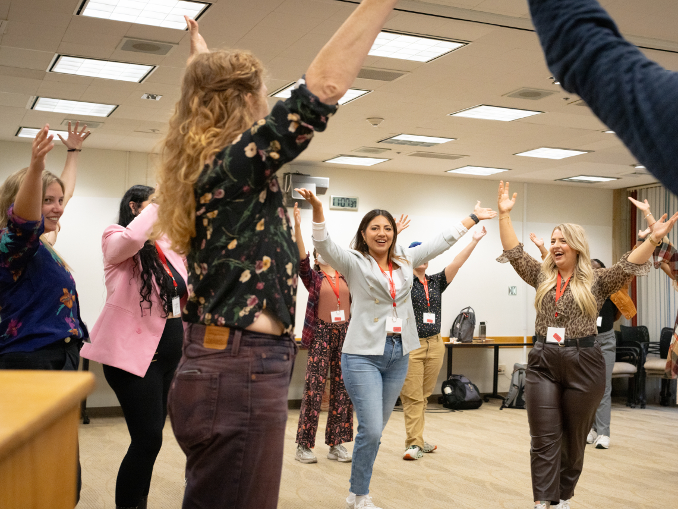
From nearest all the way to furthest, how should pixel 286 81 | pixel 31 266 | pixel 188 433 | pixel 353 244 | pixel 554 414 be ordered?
1. pixel 188 433
2. pixel 31 266
3. pixel 554 414
4. pixel 353 244
5. pixel 286 81

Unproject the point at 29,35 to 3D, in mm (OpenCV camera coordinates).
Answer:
(-2206, -1556, 4738)

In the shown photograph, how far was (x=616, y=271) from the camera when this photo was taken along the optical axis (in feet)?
12.8

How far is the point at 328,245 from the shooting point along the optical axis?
3774mm

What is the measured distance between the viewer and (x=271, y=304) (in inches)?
55.6

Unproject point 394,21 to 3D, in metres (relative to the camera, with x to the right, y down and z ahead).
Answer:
(0.37, -1.55, 4.42)

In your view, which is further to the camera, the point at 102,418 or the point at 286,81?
the point at 102,418

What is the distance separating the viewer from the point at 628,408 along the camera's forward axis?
9652mm

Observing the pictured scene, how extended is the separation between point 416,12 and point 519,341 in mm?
7598

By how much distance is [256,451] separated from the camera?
139cm

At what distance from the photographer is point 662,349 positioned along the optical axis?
10.2 meters

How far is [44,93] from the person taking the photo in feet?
20.5

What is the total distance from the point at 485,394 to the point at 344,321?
5.07 metres

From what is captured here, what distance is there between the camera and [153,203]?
2434mm

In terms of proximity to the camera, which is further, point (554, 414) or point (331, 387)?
point (331, 387)

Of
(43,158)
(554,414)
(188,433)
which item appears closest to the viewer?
(188,433)

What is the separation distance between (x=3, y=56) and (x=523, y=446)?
19.0 feet

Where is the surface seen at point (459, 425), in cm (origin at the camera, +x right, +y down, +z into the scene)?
(142, 203, 784)

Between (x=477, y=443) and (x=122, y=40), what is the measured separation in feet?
16.2

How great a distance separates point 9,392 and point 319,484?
14.0 ft

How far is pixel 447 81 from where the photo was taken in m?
5.69

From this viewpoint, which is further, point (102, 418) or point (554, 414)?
point (102, 418)

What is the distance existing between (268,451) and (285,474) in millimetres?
4072
